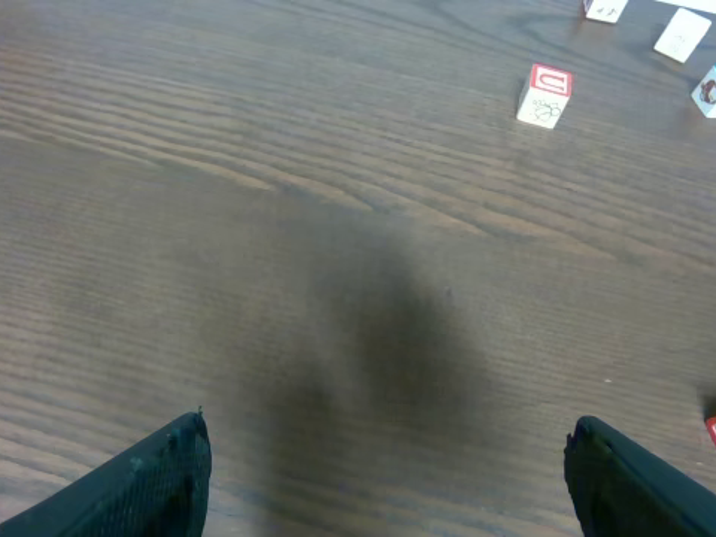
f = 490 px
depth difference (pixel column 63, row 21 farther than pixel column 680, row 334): 10.4 cm
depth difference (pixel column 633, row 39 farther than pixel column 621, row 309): 15.3 cm
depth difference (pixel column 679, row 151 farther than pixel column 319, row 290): 8.5 cm
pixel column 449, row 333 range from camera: 26.4 cm
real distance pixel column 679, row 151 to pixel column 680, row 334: 16.6 cm
